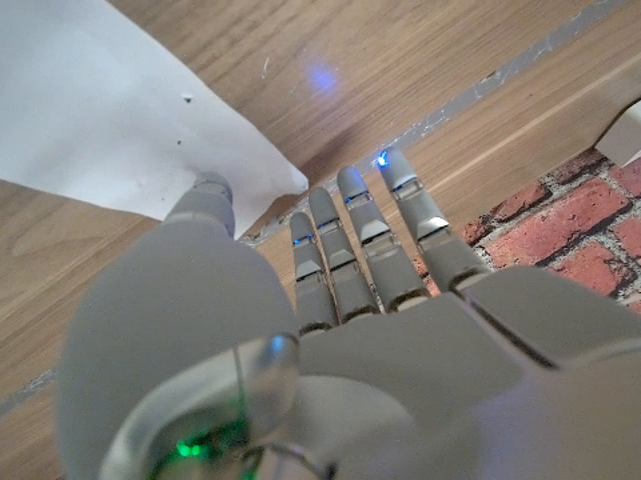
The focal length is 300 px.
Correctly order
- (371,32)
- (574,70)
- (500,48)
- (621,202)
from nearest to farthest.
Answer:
1. (371,32)
2. (500,48)
3. (574,70)
4. (621,202)

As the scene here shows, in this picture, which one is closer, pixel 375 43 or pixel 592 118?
pixel 375 43

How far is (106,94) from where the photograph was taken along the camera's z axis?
111mm

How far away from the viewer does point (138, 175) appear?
14.2cm

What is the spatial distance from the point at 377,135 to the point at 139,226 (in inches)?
6.32

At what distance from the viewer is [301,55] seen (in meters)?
0.140

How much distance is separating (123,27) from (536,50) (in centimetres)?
26.1

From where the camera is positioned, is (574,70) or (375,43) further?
(574,70)

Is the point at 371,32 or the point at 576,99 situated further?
the point at 576,99

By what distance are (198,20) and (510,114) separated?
272mm

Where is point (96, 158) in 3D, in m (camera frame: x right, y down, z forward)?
(-0.099, -0.033, 0.126)

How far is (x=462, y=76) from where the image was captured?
0.207m

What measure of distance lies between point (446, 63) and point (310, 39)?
0.329 ft

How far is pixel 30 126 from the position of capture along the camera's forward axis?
0.348ft

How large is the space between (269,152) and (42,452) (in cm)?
47.5

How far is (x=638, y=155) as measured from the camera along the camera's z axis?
1.396ft

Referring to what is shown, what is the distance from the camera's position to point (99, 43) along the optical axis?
10.0cm

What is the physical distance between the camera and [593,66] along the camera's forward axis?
11.22 inches

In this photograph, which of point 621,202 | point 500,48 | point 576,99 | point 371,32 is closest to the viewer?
point 371,32

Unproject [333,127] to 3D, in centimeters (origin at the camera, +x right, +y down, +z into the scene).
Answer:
(0.7, -6.3, 18.3)

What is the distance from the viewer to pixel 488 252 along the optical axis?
44.5 centimetres

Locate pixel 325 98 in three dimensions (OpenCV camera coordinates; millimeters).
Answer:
(2, -71, 165)

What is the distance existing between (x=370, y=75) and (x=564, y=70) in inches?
8.08
